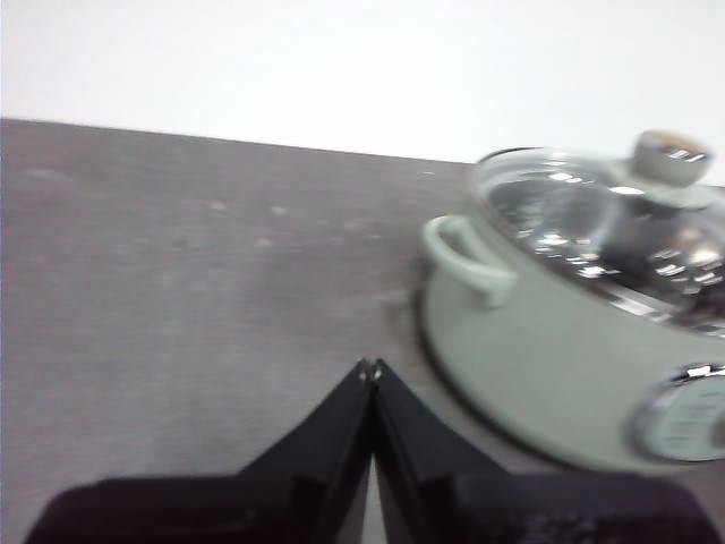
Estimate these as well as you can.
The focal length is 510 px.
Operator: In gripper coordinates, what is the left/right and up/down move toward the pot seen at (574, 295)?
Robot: 11.3 centimeters to the right, 4.0 centimeters down
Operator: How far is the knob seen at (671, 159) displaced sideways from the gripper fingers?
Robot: 18.7 centimeters to the right
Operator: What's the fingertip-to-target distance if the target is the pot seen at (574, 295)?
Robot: 19.1 centimeters
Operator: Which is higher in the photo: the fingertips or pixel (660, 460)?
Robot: the fingertips
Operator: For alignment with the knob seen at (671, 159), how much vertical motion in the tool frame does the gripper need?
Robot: 2.5 centimeters up
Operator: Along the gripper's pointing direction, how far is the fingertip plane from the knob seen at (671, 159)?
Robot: 21.1 centimeters
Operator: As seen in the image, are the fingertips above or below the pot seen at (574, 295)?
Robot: below
